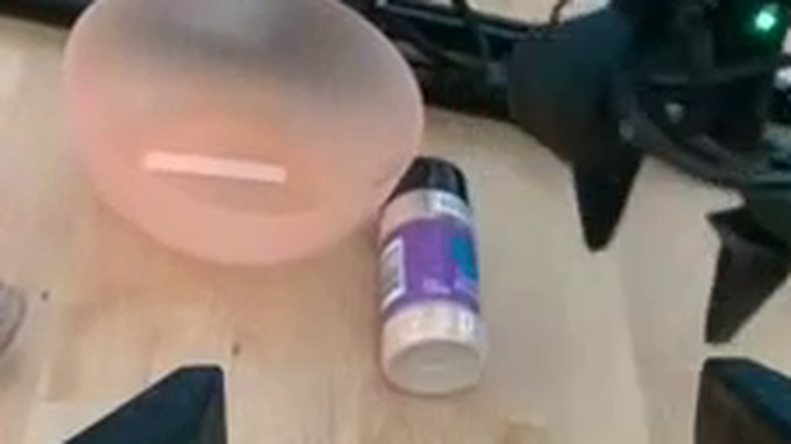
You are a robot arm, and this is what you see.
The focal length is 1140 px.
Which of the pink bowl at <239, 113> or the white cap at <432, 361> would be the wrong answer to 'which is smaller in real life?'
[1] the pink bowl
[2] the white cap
1
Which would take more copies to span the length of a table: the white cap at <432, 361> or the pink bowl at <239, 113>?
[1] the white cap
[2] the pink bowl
1
